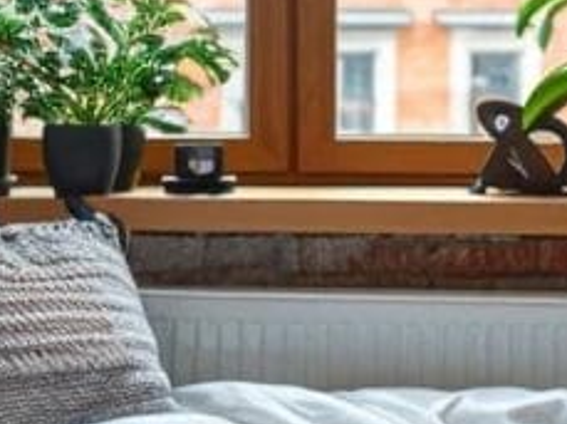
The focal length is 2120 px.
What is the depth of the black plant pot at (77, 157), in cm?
376.8
